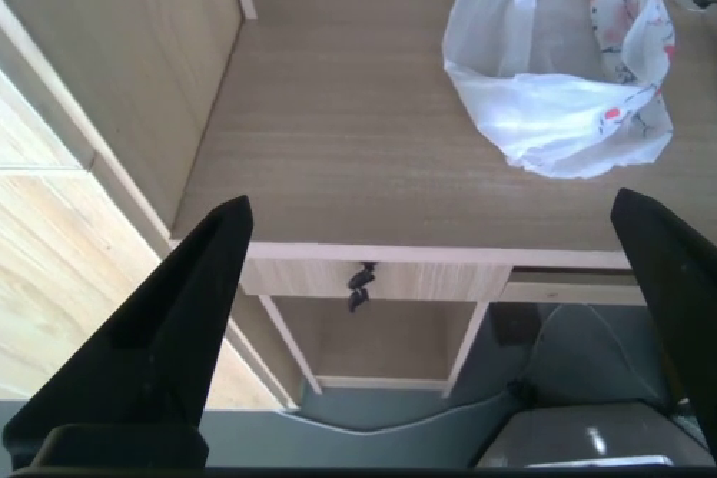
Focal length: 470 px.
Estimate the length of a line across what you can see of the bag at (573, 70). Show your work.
Physical size ~ 21.4 cm
Endpoints: (445, 70), (666, 70)
Size in the image = 666 - 445 = 221 px
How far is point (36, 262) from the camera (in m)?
0.43
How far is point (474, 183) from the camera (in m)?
0.46
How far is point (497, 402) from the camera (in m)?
1.04
